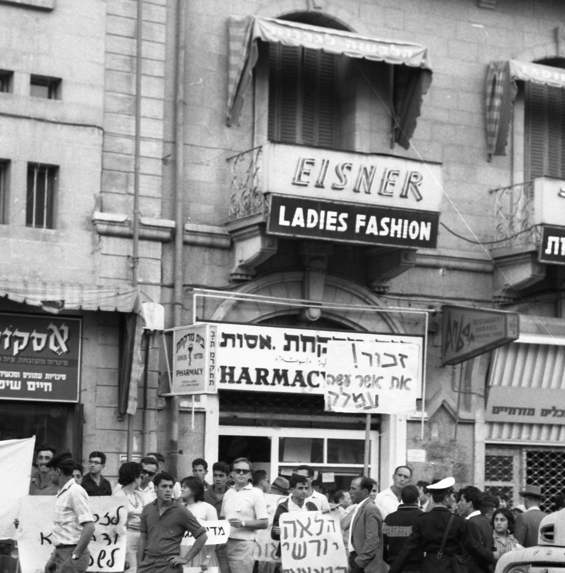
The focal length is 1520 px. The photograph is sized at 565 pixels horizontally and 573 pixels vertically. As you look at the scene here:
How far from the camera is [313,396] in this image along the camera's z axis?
23015 mm

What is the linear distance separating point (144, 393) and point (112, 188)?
2.95 m

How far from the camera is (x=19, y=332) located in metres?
20.8

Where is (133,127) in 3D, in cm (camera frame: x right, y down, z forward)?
(-214, -228, 2201)

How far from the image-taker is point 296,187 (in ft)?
70.9

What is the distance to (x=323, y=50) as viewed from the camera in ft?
75.0

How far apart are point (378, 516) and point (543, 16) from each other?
12865 millimetres

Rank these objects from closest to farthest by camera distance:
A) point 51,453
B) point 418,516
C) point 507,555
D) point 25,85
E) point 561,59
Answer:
1. point 507,555
2. point 418,516
3. point 51,453
4. point 25,85
5. point 561,59

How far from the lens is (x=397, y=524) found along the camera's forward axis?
15.0m

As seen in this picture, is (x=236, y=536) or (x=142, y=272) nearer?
(x=236, y=536)

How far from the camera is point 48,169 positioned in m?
21.5

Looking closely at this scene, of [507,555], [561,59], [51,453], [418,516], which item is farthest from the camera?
[561,59]

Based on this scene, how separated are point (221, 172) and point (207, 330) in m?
2.72

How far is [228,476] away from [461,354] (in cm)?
614

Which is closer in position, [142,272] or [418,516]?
[418,516]

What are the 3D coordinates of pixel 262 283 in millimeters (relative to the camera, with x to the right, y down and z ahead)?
(-303, -44, 22575)

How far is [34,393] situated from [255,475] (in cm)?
356

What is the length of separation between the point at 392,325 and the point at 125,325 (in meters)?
4.36

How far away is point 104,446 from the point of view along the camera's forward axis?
2134 cm

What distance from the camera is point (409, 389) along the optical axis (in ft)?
74.4

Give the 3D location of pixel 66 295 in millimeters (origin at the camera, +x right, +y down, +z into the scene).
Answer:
(-2974, 129, 20939)

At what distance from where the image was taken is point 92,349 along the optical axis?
2145 cm

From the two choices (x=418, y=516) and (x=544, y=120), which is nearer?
(x=418, y=516)
